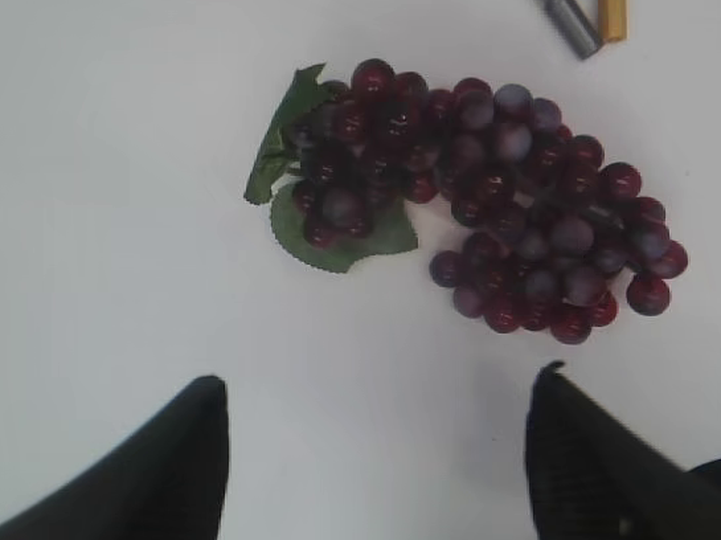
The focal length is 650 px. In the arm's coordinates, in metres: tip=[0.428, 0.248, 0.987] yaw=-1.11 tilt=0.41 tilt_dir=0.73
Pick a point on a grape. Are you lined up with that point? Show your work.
Grape: pixel (648, 294)
Going straight down, the gripper lands at: (419, 321)
Gap right in the image: about 0.102 m
Gap up in the image: about 0.016 m
Image right, in the arm's axes = (cos(yaw), sin(yaw)) = (cos(-1.11), sin(-1.11)) = (0.445, -0.896)
Image up, in the arm's axes = (-sin(yaw), cos(yaw)) = (0.896, 0.445)
Move = gap right * image right + gap up * image up = 0.102 * (0.445, -0.896) + 0.016 * (0.896, 0.445) = (0.060, -0.084) m
Target = tip + move = (0.428, 0.248) + (0.060, -0.084) = (0.488, 0.164) m
Length of the move = sqrt(0.060^2 + (-0.084)^2) = 0.103 m
Lined up (within 0.02 m)? 0.103 >= 0.02, so no
